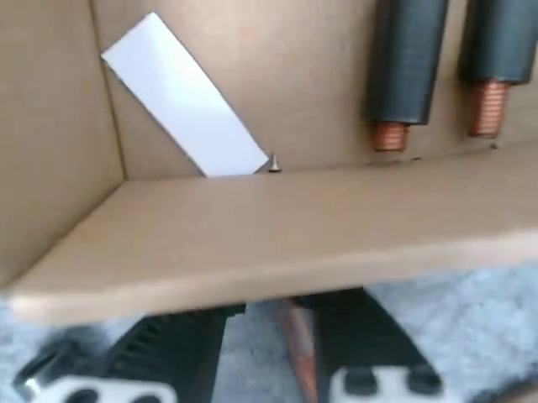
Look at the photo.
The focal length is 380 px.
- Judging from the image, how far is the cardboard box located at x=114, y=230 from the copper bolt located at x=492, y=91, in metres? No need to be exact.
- Approximately 0.10 metres.
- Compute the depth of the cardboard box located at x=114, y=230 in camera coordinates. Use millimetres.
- Approximately 70 millimetres.
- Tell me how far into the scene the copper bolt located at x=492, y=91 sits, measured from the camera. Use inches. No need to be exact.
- Approximately 4 inches.
